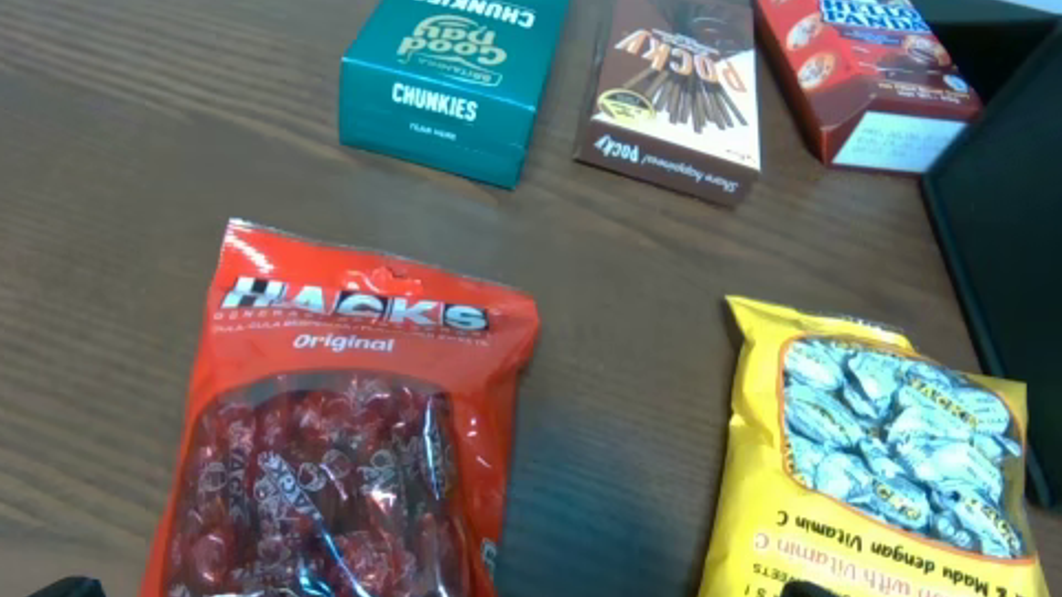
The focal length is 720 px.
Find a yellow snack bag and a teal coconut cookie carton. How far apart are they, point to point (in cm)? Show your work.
Yellow snack bag: at (871, 507), depth ≈ 20.7 cm
Teal coconut cookie carton: at (443, 67), depth ≈ 27.9 cm
Gap across the image ≈ 20.1 cm
Depth gap = 27.9 − 20.7 = 7.2 cm
Total distance = √(gap across the image² + depth gap²) = √(20.1² + 7.2²) = 21.4 cm
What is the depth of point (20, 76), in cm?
30.6
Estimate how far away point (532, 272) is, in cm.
27.9
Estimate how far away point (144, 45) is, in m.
0.331
